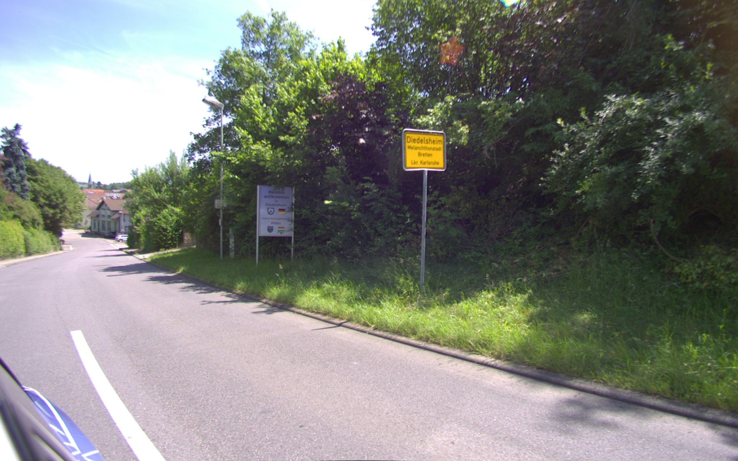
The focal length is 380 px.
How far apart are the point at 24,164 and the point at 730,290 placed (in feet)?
218

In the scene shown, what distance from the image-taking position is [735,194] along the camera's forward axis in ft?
18.5

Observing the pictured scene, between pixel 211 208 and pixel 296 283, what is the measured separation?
9.44 meters

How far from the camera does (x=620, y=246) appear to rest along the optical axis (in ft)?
20.8

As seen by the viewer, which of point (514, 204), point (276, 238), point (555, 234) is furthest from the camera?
point (276, 238)

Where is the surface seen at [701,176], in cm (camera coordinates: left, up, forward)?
(-492, 75, 558)

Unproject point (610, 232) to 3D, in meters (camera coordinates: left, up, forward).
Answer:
(-4.18, -0.06, 6.49)

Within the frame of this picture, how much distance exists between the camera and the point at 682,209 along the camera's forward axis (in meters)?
5.63

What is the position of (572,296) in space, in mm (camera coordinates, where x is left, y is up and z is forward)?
(-3059, -955, 5615)

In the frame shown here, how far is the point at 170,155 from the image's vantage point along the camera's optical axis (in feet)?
106

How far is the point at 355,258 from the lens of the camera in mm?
9747

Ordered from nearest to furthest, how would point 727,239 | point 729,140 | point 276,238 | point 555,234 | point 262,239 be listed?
point 729,140 → point 727,239 → point 555,234 → point 276,238 → point 262,239

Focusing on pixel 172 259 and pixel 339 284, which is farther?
pixel 172 259

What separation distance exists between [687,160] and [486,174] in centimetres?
453

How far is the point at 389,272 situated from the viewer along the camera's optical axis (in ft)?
26.9

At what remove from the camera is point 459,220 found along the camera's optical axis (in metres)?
8.85

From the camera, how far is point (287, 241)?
40.0 feet

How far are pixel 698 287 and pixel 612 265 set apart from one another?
1031mm

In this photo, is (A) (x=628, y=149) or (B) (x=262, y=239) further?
(B) (x=262, y=239)

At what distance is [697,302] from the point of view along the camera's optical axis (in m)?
4.71

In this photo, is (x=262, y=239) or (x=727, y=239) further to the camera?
(x=262, y=239)

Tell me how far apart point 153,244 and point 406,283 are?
28.5 metres

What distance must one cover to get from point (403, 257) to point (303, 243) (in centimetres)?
497
